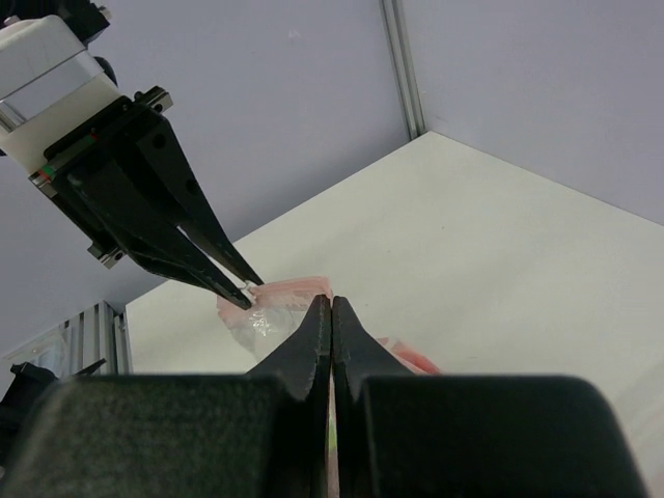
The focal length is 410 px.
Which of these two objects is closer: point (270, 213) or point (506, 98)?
point (506, 98)

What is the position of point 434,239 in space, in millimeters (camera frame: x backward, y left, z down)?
(-624, -150, -22)

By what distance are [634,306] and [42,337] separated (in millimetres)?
926

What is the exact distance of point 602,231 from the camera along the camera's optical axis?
0.54 metres

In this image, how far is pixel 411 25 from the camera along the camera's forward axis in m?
0.73

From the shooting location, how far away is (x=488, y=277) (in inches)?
21.26

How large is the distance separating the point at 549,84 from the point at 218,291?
536 millimetres

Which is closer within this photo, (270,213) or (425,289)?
(425,289)

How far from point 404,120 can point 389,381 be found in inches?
35.96

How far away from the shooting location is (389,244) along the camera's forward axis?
0.65m

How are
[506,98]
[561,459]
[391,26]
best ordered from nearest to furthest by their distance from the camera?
1. [561,459]
2. [506,98]
3. [391,26]

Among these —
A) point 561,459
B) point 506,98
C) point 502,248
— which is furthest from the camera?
point 506,98

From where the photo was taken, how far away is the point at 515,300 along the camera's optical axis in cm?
50.1

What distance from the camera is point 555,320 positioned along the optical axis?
464 millimetres

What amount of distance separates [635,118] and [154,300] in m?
0.76

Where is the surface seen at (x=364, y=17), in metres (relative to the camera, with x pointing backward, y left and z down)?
(-0.731, -0.052, -0.429)

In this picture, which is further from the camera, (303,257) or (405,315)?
(303,257)

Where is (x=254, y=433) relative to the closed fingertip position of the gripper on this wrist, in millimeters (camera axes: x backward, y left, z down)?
(118, 5, -5)

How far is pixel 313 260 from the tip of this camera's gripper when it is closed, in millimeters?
523

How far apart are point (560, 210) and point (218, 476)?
0.66m

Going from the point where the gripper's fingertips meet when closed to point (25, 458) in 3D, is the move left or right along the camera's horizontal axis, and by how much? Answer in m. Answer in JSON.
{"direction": "left", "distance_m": 0.021}

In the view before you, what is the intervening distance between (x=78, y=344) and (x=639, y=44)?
2.939 ft

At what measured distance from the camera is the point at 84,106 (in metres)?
0.19

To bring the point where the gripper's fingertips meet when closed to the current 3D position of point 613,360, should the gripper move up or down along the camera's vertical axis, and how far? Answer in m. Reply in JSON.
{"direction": "down", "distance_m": 0.090}

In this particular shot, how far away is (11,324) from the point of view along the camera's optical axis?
71.7 centimetres

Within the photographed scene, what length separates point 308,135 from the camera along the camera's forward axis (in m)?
0.80

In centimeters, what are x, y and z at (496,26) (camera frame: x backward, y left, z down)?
(-57.3, -22.8, -32.4)
